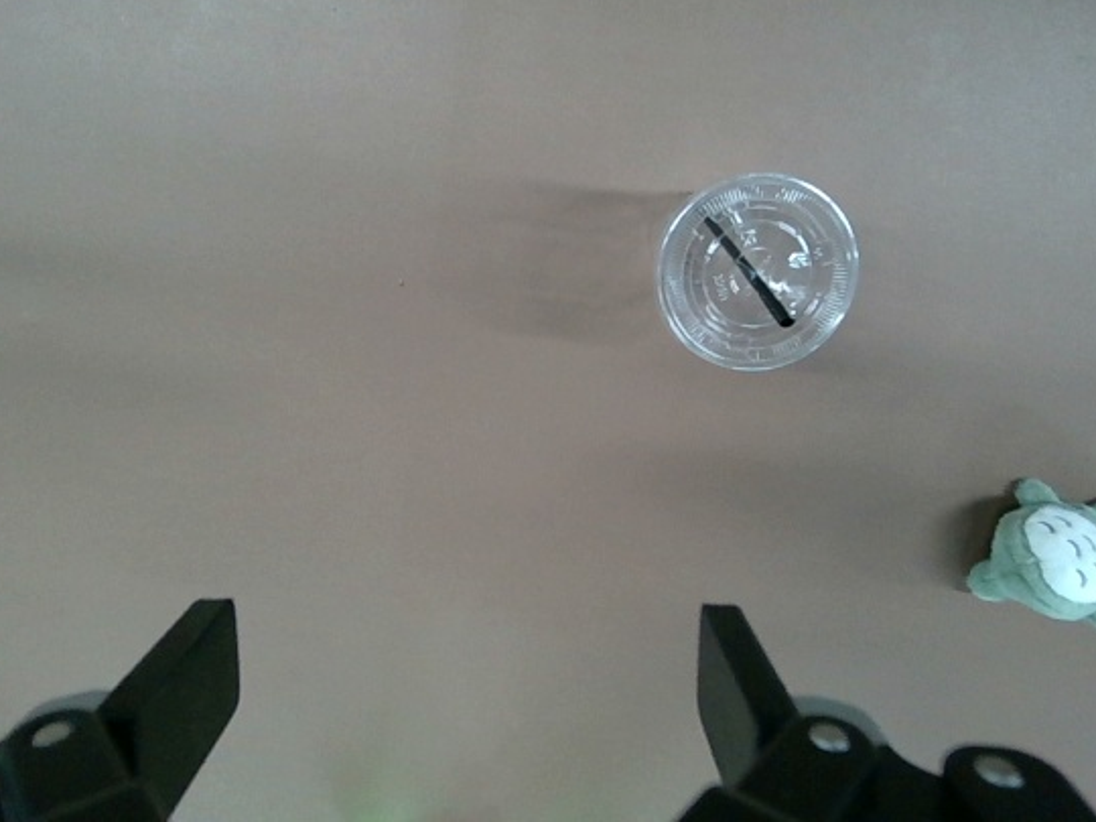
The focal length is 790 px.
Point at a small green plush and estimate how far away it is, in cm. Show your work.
Location: (1062, 559)
Opposite edges: (1047, 616), (1077, 507)
Size in the image = √((1077 − 1047)² + (616 − 507)²) = 113 px
True size ≈ 7.6 cm
Depth = focal length × true size ÷ size in the image = 790 × 7.6 ÷ 113 = 53.1 cm
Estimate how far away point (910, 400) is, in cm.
54.8
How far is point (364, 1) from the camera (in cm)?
49.0
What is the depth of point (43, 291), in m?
0.540
